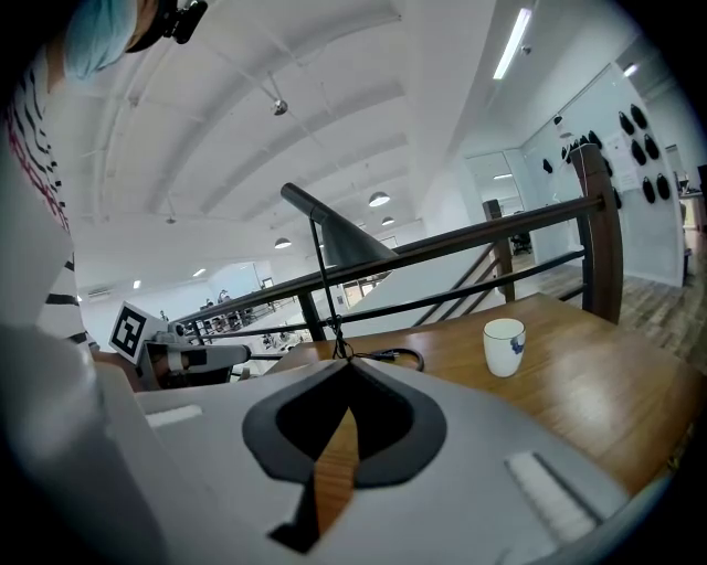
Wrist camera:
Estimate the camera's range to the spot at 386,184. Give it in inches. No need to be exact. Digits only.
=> 206
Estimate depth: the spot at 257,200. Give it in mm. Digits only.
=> 4294
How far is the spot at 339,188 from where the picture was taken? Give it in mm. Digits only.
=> 4998
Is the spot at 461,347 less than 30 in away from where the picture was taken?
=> yes
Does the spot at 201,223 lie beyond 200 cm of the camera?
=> yes
